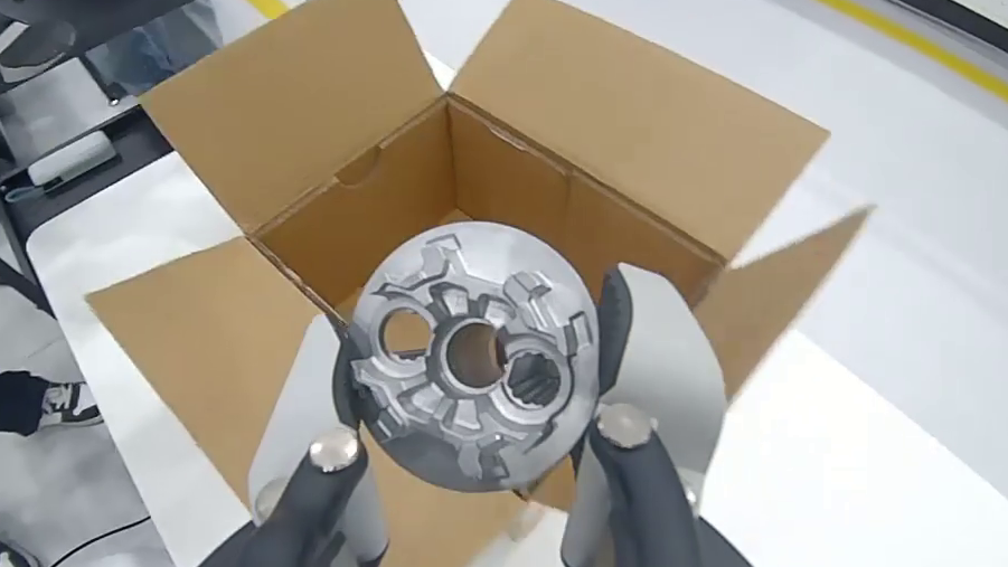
farthest of the toothed metal disc near (491,396) and the box near (322,129)	box
width of the toothed metal disc near (491,396) (cm)	4.7
dist the toothed metal disc near (491,396) to the box near (322,129) (cm)	41.3
